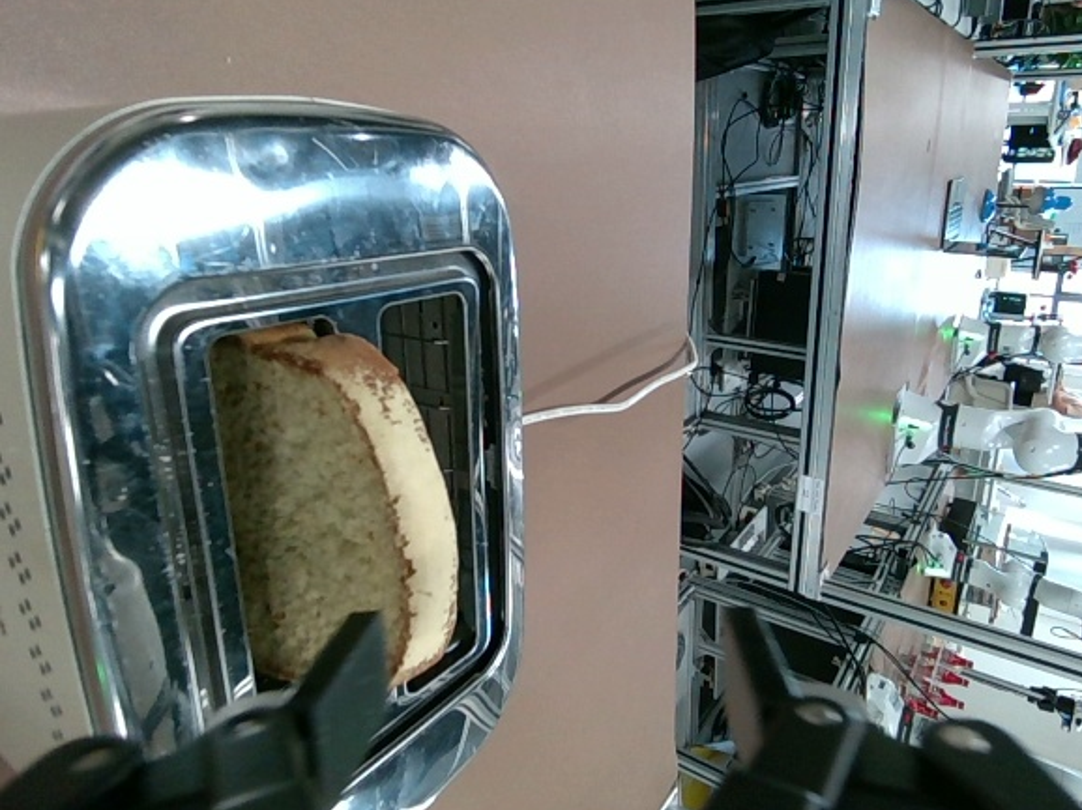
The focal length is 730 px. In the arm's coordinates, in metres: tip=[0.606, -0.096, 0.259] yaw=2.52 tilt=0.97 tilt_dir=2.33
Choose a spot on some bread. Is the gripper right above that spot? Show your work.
Bread: at (339, 502)
Spot straight below the gripper: (436, 581)
Offset right in the picture ≈ -0.010 m
Offset up in the picture ≈ 0.021 m
Picture right, in the arm's axes = (cos(yaw), sin(yaw)) = (cos(2.52), sin(2.52)) = (-0.813, 0.582)
Picture up, in the arm's axes = (-sin(yaw), cos(yaw)) = (-0.582, -0.813)
Move = offset right × picture right + offset up × picture up = -0.010 × (-0.813, 0.582) + 0.021 × (-0.582, -0.813) = (-0.004, -0.023) m
Target = tip + move = (0.606, -0.096) + (-0.004, -0.023) = (0.602, -0.119) m
Distance to move = √((-0.004)² + (-0.023)²) = 0.023 m
Lined up (within 0.02 m)? 0.023 ≥ 0.02, so no
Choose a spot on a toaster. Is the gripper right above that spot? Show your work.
Toaster: at (169, 227)
Spot straight below the gripper: (436, 581)
Offset right in the picture ≈ -0.030 m
Offset up in the picture ≈ 0.090 m
Picture right, in the arm's axes = (cos(yaw), sin(yaw)) = (cos(2.52), sin(2.52)) = (-0.813, 0.582)
Picture up, in the arm's axes = (-sin(yaw), cos(yaw)) = (-0.582, -0.813)
Move = offset right × picture right + offset up × picture up = -0.030 × (-0.813, 0.582) + 0.090 × (-0.582, -0.813) = (-0.028, -0.091) m
Target = tip + move = (0.606, -0.096) + (-0.028, -0.091) = (0.578, -0.187) m
Distance to move = √((-0.028)² + (-0.091)²) = 0.095 m
Lined up (within 0.02 m)? 0.095 ≥ 0.02, so no
